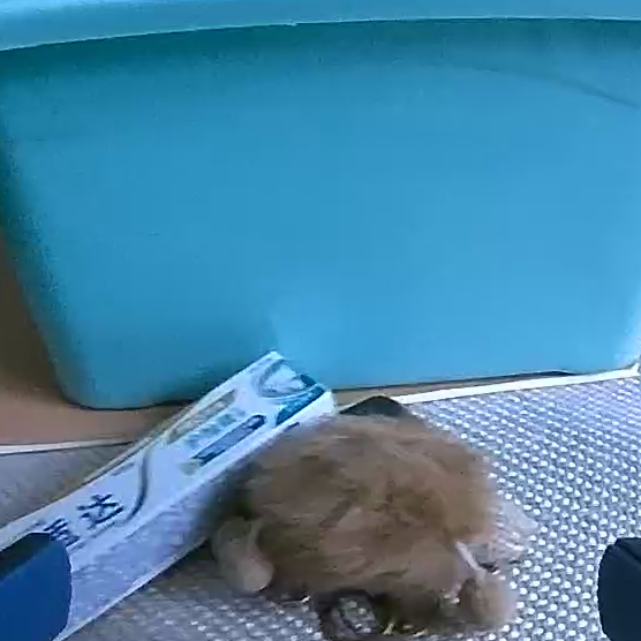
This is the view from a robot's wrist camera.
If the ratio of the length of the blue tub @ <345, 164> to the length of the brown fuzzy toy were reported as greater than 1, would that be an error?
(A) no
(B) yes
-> A
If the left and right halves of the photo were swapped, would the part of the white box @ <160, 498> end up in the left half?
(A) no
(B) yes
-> A
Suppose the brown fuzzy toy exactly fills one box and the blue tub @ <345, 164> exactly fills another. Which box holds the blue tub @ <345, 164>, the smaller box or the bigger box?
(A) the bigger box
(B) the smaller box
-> A
